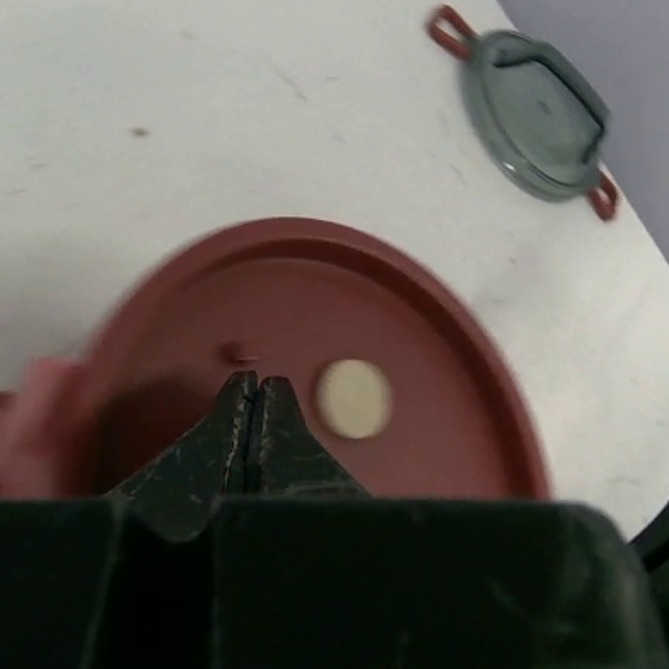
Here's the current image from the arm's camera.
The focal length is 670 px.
What does the grey lid measure across, in cm? Reply in plain English. Answer: A grasp on the grey lid requires a jaw opening of about 8.7 cm.
What's the depth to the grey lid, in cm? Reply in plain English. Answer: From the viewpoint of this photo, the grey lid is 50.4 cm away.
Actual length of the grey lid, please. (Unit: cm) Reply in plain English. Answer: Lengthwise, the grey lid comes in at around 14.5 cm.
